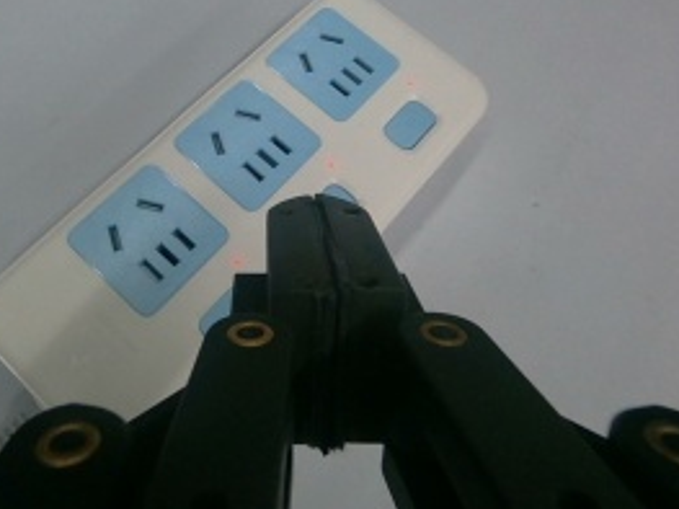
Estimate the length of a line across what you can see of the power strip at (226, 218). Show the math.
Physical size ≈ 16.6 cm
Opposite edges: (30, 389), (430, 43)
Size in pixels = √((430 − 30)² + (389 − 43)²) = 529 px
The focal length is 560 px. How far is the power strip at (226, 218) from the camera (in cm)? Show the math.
Depth = focal length × physical size / size in pixels = 560 × 16.6 / 529 = 17.6 cm
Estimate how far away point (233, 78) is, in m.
0.183
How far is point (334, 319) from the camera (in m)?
0.079
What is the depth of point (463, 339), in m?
0.071
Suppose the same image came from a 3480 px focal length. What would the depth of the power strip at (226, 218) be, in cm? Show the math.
Depth = focal length × physical size / size in pixels = 3480 × 16.6 / 529 = 109.2 cm
